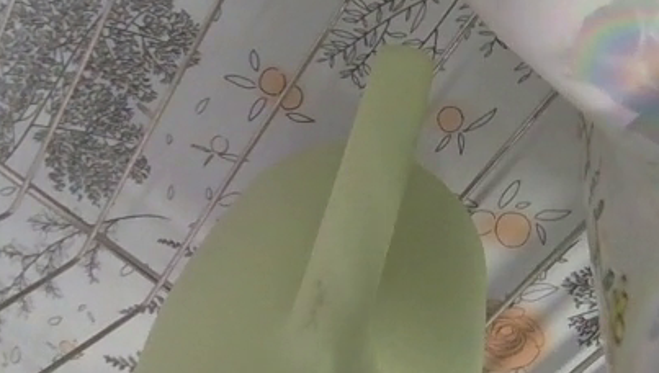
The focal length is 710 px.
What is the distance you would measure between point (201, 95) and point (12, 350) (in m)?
0.168

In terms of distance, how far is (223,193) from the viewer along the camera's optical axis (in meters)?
0.232

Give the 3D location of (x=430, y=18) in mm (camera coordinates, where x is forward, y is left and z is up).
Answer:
(216, -30, 50)

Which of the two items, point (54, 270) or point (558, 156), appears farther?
point (54, 270)

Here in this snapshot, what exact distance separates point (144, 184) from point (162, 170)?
0.010m

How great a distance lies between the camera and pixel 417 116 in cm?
14.8

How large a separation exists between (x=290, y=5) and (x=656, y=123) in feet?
0.489

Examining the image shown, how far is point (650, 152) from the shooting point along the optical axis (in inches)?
3.79

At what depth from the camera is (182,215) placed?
26.5 cm

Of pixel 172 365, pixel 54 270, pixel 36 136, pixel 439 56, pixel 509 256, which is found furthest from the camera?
pixel 54 270

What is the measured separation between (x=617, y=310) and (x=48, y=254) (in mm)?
247

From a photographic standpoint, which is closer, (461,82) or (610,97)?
(610,97)

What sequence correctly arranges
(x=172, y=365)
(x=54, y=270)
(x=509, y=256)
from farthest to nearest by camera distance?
(x=54, y=270) > (x=509, y=256) > (x=172, y=365)

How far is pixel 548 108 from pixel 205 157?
0.115 metres

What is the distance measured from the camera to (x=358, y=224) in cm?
13.5

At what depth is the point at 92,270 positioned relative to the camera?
0.286m

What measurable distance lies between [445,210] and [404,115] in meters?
0.052

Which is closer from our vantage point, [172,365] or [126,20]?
[172,365]

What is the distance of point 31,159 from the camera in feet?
0.889

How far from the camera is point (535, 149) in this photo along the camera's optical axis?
0.736ft

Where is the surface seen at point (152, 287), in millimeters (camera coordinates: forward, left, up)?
(282, 72, -41)

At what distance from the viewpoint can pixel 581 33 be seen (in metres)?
0.093

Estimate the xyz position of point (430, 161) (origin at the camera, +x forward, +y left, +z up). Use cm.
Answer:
(23.4, -3.2, 0.8)
